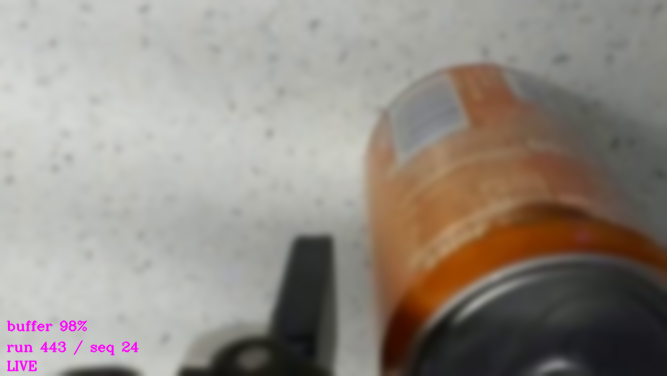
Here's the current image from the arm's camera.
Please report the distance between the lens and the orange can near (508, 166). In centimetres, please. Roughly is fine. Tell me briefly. Somewhere near 16 cm.
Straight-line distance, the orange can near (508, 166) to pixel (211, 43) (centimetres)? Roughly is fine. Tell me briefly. roughly 9 cm
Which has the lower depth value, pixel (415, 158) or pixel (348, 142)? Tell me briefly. The nearer one is pixel (415, 158).
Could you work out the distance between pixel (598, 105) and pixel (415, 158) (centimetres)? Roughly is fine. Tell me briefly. About 7 cm apart.
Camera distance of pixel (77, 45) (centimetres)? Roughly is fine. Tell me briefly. Approximately 22 cm.
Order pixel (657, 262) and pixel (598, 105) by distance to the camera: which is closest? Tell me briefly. Closer: pixel (657, 262)
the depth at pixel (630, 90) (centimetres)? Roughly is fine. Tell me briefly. The depth is 23 cm.
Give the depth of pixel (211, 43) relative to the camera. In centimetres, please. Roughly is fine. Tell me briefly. 22 cm.
